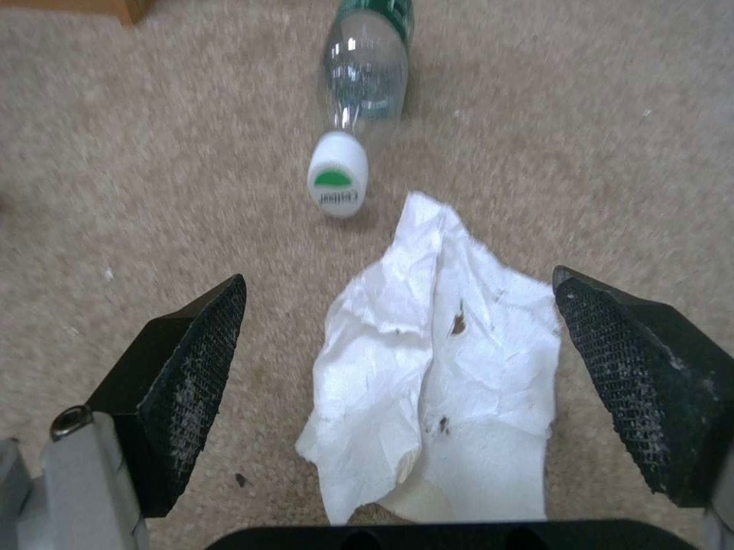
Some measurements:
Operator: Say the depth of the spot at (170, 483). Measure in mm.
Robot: 79 mm
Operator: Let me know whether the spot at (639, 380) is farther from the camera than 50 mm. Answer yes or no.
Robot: Yes
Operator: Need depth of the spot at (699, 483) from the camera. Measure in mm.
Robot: 73 mm
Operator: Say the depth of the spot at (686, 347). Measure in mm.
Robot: 79 mm
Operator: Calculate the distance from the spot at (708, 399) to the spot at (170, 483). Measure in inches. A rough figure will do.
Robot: 4 in
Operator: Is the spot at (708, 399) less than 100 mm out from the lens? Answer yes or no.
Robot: Yes
